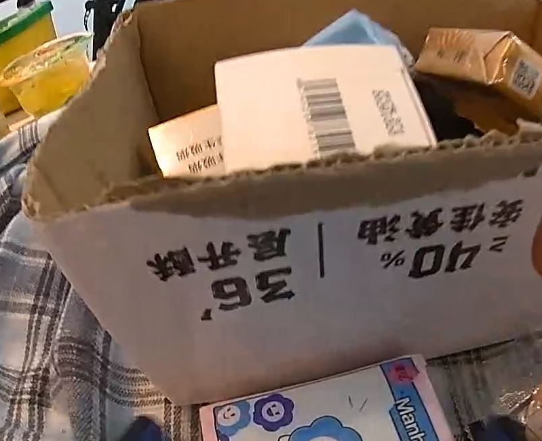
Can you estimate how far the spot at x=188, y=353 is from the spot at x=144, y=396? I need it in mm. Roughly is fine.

49

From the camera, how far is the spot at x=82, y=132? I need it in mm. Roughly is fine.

110

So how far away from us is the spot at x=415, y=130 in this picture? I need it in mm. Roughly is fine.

96

